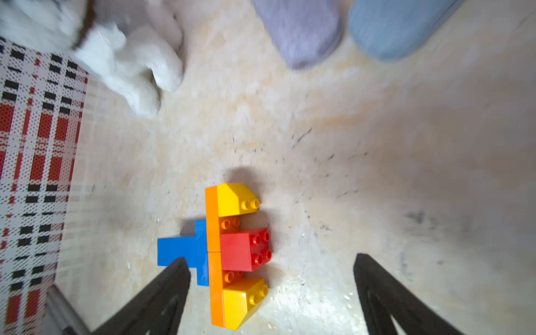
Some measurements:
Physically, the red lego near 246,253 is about 4.9 cm in length.
